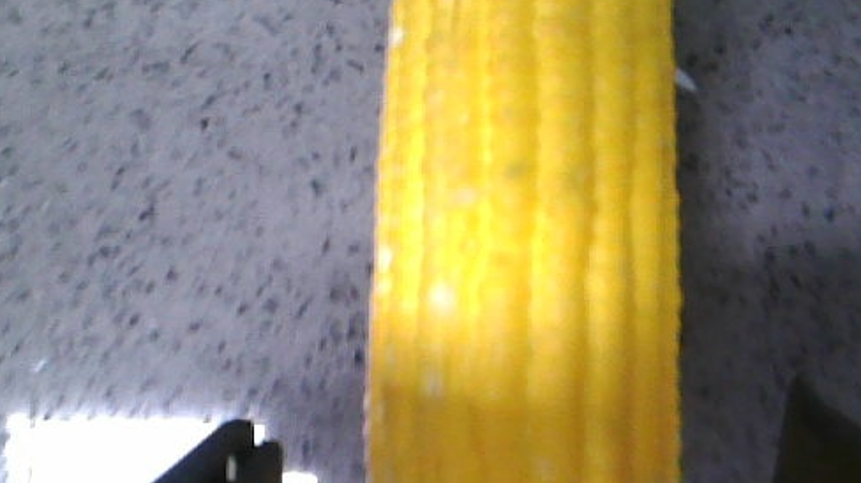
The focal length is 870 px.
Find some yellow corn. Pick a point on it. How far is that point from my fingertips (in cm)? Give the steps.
Where the fingertips would meet: at (530, 477), depth ~ 11.7 cm
Yellow corn: at (523, 409), depth ~ 12.6 cm
Forward = object depth - fingertip depth = 12.6 - 11.7 = 0.9 cm
Right of the fingertips ~ -0.1 cm
Down from the fingertips ~ -0.7 cm
Straight-line distance = sqrt(forward**2 + right**2 + down**2) = sqrt(0.9**2 + (-0.1)**2 + (-0.7)**2) = 1.1 cm
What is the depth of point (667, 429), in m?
0.135
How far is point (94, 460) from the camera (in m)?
0.170
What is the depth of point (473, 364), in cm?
12.7
